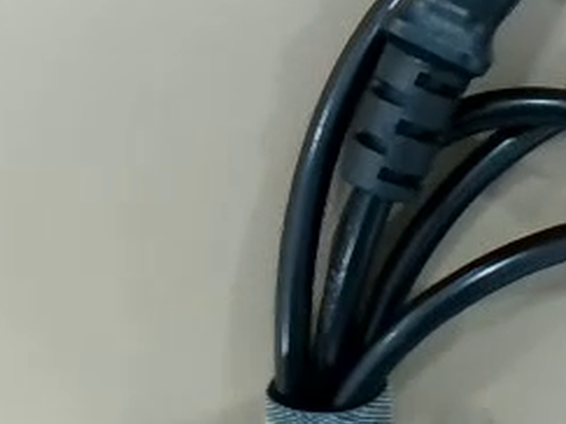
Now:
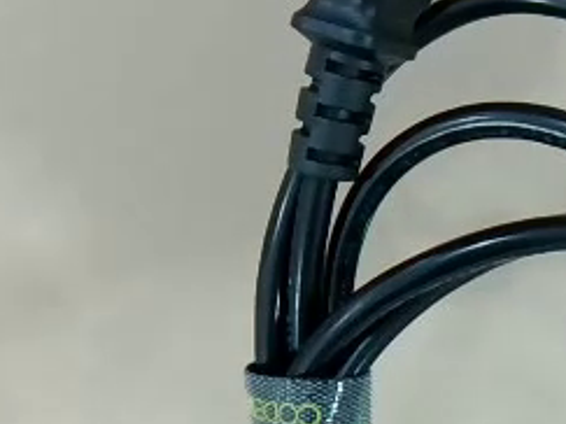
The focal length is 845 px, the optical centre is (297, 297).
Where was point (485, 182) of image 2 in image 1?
out of view
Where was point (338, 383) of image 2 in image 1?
moved
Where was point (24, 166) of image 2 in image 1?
out of view
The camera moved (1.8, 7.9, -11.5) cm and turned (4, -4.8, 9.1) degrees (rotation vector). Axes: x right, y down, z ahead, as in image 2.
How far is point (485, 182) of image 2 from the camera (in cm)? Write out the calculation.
Same point in image 1: out of view, so can't triangulate
Estimated depth ≈ 27.0 cm
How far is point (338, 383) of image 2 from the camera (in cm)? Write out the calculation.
Same point in image 1: it moved, so can't triangulate
Estimated depth ≈ 14.1 cm
